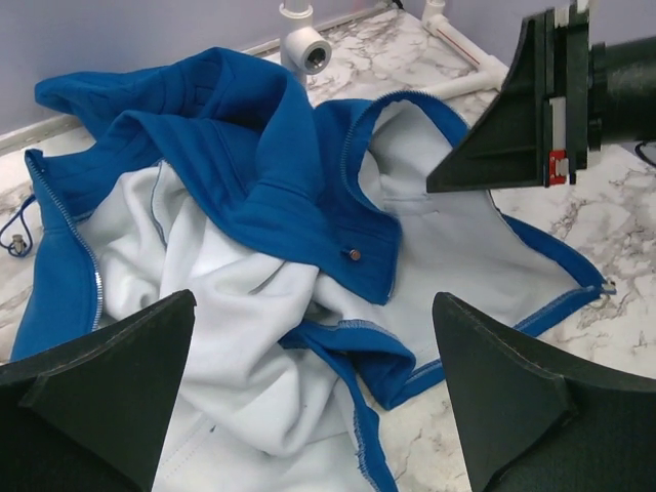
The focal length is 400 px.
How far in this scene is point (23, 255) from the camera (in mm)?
411

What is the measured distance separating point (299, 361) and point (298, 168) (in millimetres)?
165

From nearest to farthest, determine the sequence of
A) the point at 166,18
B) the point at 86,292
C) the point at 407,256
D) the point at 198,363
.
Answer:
the point at 198,363 → the point at 86,292 → the point at 407,256 → the point at 166,18

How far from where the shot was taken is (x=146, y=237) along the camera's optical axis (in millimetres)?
343

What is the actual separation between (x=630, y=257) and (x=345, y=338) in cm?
40.3

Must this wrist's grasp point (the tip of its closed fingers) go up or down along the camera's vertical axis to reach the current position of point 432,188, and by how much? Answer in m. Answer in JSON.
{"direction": "up", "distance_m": 0.065}

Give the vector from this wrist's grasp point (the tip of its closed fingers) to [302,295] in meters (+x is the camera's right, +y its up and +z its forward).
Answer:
(-0.016, -0.017, 0.173)

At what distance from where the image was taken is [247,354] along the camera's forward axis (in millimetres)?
286

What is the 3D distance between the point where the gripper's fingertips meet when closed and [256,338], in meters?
0.153

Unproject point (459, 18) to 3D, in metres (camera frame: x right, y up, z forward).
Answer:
(0.240, 0.433, 0.742)

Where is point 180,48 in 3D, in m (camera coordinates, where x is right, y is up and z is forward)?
(-0.223, 0.300, 0.591)

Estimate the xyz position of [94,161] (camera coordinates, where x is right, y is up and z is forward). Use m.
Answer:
(-0.252, 0.096, 0.425)

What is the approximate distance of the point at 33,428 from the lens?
0.069 metres

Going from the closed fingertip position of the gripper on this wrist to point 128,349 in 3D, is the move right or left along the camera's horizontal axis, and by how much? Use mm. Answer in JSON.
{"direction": "left", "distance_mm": 45}

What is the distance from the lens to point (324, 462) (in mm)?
327

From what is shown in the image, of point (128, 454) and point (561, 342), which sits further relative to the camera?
point (561, 342)

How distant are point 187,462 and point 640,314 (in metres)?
0.492

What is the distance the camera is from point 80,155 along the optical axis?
42.0 centimetres

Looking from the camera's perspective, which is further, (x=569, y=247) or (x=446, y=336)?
(x=569, y=247)

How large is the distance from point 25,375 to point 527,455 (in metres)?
0.098

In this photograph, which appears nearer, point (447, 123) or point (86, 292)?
point (447, 123)

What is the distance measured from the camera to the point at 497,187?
10.72 inches

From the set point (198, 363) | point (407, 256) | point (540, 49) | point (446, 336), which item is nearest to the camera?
point (446, 336)

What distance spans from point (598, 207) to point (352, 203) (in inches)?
15.06

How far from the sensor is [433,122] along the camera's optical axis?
298 mm

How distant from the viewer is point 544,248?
33.2cm

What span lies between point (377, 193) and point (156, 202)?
197 millimetres
